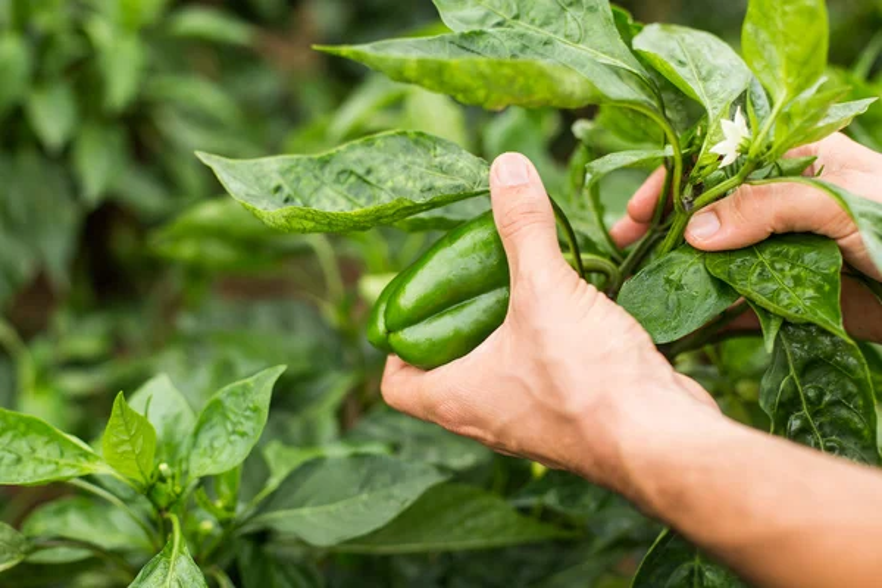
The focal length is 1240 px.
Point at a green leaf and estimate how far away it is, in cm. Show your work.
Position in the image: (353, 183)
Edges: (230, 191), (488, 171)
Size in the image = sqrt((488 - 230)^2 + (191 - 171)^2) = 259 px
Actual size ≈ 10.2 cm
Depth = focal length * actual size / size in the image = 1240 * 10.2 / 259 = 48.8 cm
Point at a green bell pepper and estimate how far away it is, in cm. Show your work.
Position in the image: (456, 294)
Edges: (368, 338), (574, 235)
Size in the image = sqrt((574 - 368)^2 + (338 - 235)^2) = 230 px
Actual size ≈ 9.1 cm
Depth = focal length * actual size / size in the image = 1240 * 9.1 / 230 = 49.1 cm
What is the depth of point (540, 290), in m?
0.448
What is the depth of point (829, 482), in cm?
38.5
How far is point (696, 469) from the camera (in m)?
0.398
